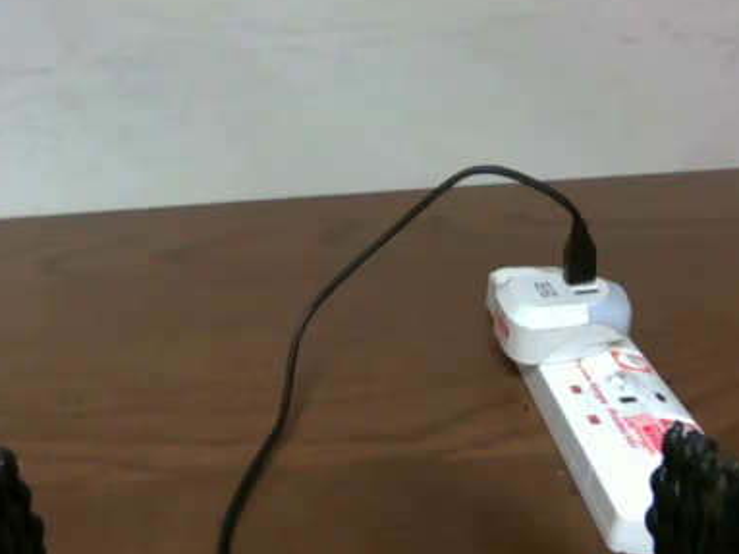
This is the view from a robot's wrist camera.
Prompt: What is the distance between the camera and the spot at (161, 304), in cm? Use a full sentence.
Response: In this image, the depth of the spot at (161, 304) is roughly 45.6 centimetres.

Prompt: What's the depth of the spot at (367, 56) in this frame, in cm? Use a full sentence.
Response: From the lens, the spot at (367, 56) is about 55.9 centimetres away.

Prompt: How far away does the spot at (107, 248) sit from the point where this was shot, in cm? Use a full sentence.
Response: Measured from the camera, the spot at (107, 248) is 53.7 centimetres away.

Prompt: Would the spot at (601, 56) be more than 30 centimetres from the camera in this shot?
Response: Yep

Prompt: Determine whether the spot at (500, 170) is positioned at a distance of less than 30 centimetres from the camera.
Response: Nope

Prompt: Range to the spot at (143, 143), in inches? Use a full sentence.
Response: In camera coordinates, the spot at (143, 143) has a depth of 22.6 inches.

